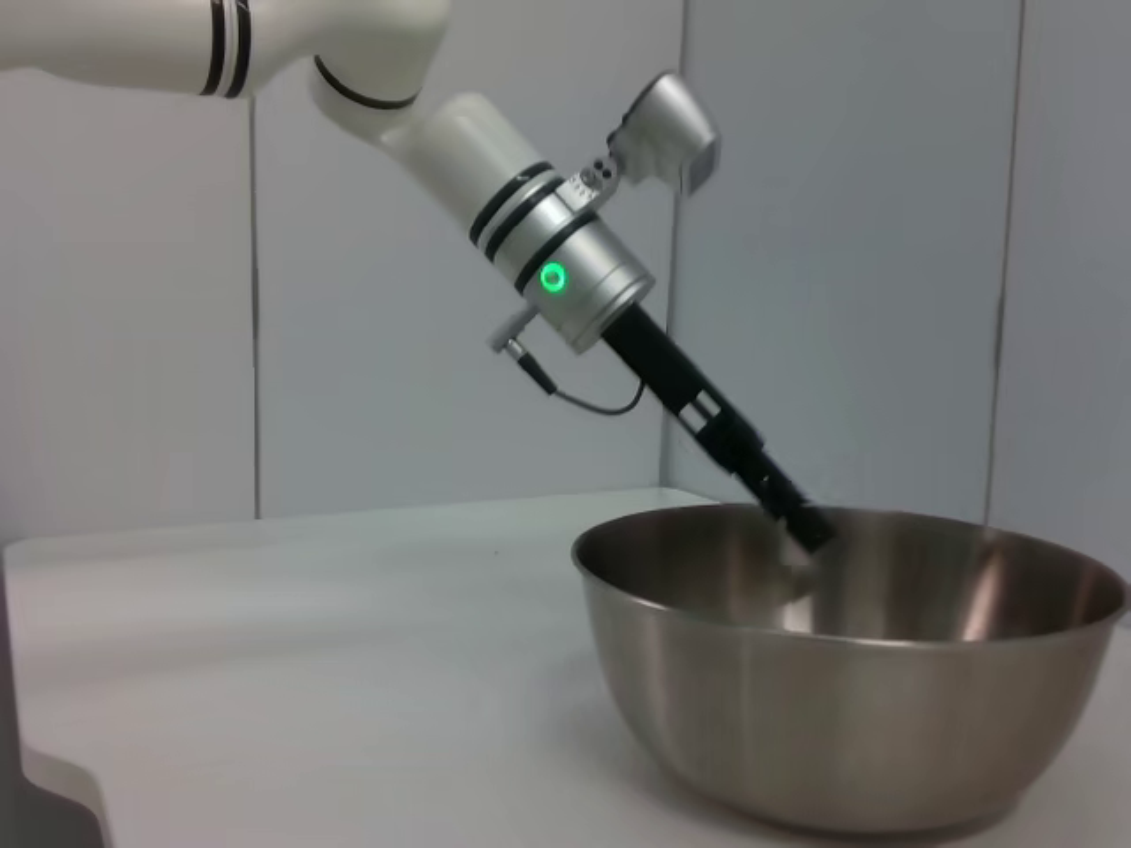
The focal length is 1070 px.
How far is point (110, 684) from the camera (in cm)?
52.5
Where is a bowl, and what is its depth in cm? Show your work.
Location: (849, 709)
Opposite edges: (600, 655), (1092, 686)
Size in pixels = √((1092 − 600)² + (686 − 655)²) = 493 px
Actual size ≈ 17.8 cm
Depth = focal length × actual size / size in pixels = 1070 × 17.8 / 493 = 38.6 cm
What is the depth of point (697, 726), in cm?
39.2
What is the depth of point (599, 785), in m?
0.434
